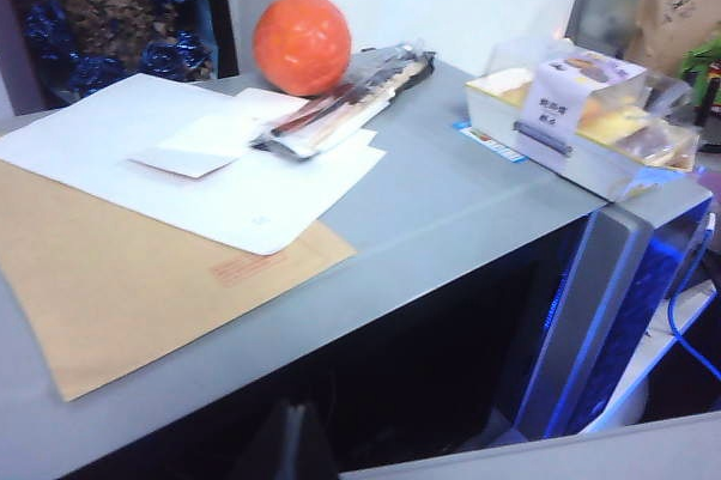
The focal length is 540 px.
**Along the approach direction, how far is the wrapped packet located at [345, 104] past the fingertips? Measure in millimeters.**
314

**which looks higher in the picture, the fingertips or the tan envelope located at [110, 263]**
The tan envelope located at [110, 263]

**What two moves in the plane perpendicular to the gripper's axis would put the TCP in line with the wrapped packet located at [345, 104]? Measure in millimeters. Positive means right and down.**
[4, 56]

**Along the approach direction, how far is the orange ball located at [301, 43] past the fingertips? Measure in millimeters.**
322

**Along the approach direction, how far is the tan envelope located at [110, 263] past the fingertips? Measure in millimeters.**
144

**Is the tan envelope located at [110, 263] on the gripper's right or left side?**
left

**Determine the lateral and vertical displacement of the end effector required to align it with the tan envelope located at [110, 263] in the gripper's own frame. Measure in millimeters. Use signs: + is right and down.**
[-104, 75]

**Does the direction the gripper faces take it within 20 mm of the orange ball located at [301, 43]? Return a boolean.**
False

